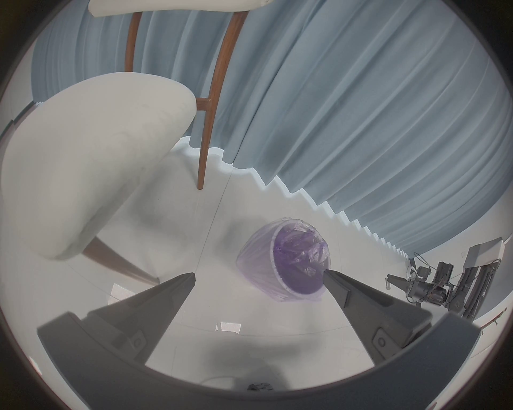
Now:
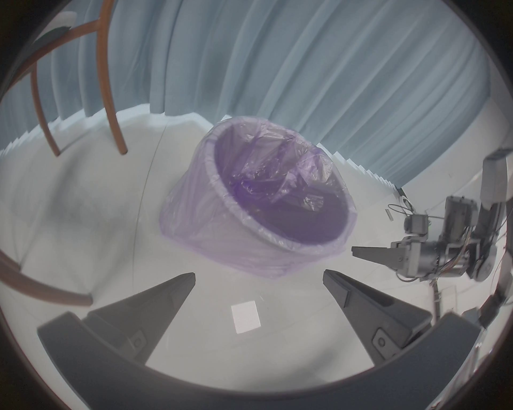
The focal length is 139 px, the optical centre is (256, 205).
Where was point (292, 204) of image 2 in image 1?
[299, 268]
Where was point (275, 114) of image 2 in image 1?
[312, 183]
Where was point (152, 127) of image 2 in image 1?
[221, 170]
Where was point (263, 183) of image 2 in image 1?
[288, 250]
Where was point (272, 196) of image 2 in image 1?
[290, 261]
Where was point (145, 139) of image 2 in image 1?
[216, 181]
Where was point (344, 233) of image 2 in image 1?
[315, 293]
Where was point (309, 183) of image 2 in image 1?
[311, 261]
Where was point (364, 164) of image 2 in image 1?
[379, 233]
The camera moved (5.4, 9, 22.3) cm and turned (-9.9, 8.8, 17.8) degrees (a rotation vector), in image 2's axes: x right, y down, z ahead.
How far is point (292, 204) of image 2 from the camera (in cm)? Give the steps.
In image 1: (299, 268)
Lens distortion: too large to triangulate
Depth by eye ≈ 23.8 cm
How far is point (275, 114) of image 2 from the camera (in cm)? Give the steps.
In image 1: (312, 183)
Lens distortion: too large to triangulate
Depth by eye ≈ 62.7 cm
